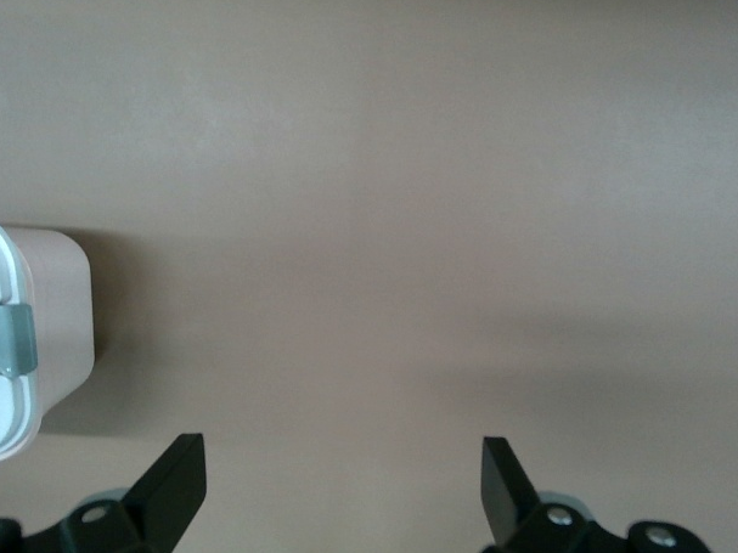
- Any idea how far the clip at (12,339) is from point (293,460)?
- My estimate is 33.6 centimetres.
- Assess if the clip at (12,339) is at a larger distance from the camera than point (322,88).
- No.
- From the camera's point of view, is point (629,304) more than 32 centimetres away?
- Yes.
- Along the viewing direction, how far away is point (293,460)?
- It's 60.1 centimetres away.
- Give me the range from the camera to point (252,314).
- The depth is 57.0 centimetres.
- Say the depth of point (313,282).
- I'd estimate 56.1 centimetres.
